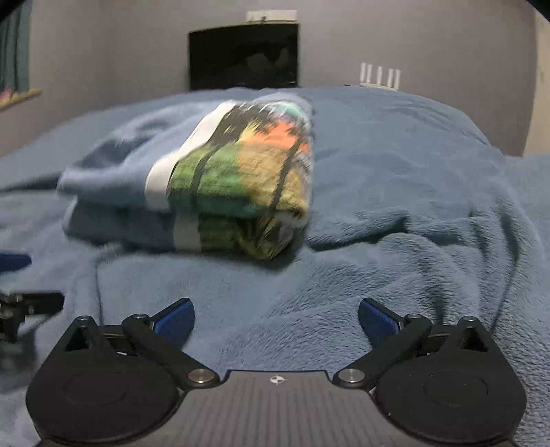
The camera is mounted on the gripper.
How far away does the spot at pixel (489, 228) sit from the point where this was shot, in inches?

7.5 inches

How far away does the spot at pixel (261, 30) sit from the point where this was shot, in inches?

50.6 inches

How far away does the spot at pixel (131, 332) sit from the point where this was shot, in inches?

2.8 inches

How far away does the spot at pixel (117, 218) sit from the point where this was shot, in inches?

7.7 inches

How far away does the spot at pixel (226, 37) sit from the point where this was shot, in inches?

51.3 inches

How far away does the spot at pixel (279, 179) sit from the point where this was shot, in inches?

6.9 inches

